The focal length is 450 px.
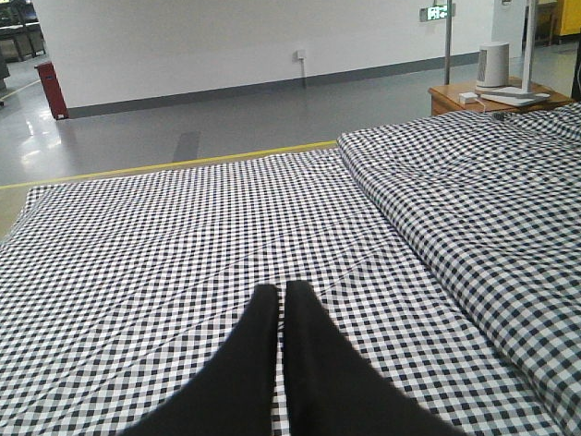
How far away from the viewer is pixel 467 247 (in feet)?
2.65

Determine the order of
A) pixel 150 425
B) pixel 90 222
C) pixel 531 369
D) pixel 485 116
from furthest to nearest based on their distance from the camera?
pixel 485 116 → pixel 90 222 → pixel 531 369 → pixel 150 425

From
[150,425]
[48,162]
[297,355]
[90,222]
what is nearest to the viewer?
[150,425]

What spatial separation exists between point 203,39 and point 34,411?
4199mm

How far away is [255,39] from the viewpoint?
438.6 centimetres

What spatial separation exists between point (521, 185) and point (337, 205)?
1.353 feet

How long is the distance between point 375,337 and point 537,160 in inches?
24.42

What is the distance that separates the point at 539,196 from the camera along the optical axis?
3.000 ft

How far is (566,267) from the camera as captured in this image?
71.0 centimetres

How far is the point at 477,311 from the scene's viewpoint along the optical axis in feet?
2.36

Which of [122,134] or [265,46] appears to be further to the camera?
[265,46]

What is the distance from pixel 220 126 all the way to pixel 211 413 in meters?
3.82

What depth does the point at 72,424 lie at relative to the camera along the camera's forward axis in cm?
66.5

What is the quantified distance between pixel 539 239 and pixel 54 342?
0.87 m

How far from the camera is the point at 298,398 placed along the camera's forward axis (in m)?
0.08

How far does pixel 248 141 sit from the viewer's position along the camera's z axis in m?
3.33

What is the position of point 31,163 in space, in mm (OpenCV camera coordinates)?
(-2029, -425, 3569)

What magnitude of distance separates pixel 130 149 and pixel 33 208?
2.24 m

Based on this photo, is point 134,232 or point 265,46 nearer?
point 134,232

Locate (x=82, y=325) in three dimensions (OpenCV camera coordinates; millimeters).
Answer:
(-388, 201, 862)

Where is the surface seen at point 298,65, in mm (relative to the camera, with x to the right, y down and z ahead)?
(86, -1533, 4538)

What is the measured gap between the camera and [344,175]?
1.33 metres

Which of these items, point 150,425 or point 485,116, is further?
point 485,116
